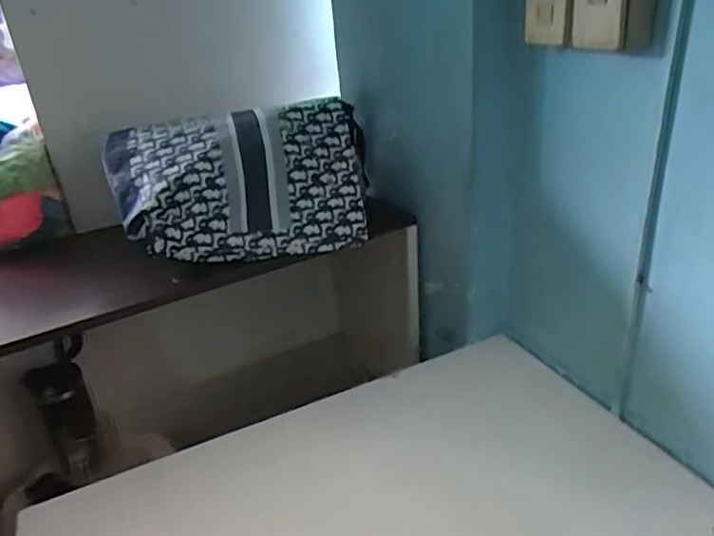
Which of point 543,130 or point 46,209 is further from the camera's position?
point 46,209

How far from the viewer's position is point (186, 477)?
80.4cm

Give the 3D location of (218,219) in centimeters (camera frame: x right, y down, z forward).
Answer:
(-20.3, -7.2, 84.3)

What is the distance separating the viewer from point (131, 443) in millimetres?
1149

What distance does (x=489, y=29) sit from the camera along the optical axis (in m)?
0.77

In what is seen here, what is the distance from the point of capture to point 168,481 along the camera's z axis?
79.7 centimetres

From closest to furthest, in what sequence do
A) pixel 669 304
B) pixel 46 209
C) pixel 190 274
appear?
pixel 669 304 < pixel 190 274 < pixel 46 209

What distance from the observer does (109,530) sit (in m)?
0.76

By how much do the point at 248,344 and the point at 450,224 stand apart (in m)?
0.52

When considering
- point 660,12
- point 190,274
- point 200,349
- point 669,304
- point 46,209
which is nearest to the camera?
point 660,12

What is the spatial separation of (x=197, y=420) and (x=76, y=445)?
372 mm

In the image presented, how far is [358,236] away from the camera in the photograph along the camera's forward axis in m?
0.90

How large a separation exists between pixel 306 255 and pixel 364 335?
1.515ft

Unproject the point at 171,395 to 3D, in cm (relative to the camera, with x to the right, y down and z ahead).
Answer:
(-40.8, 28.1, 126.0)

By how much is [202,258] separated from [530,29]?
0.55 metres

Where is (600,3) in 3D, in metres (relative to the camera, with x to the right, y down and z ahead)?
(0.261, -0.284, 0.615)

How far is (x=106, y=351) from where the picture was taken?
1133 mm

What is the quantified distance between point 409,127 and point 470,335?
38.3cm

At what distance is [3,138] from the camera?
3.209 ft

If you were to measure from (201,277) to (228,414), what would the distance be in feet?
1.90

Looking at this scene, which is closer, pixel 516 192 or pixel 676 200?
pixel 676 200

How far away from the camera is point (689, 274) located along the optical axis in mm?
677

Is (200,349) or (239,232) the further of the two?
(200,349)
